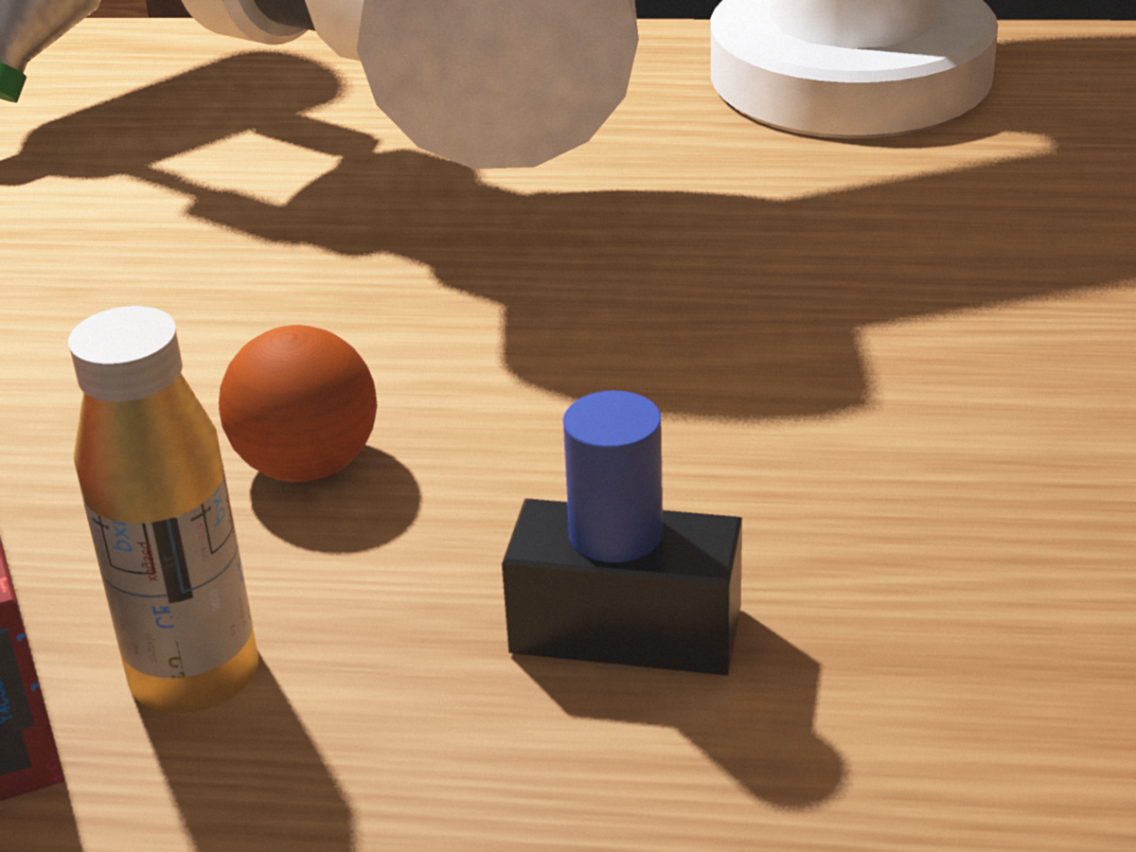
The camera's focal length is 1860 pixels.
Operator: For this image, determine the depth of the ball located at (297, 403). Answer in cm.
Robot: 64.3 cm
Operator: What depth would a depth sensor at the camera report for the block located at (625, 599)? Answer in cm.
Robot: 57.4 cm
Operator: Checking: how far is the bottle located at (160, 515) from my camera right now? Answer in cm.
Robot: 53.9 cm
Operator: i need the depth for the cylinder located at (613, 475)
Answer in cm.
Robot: 55.2 cm
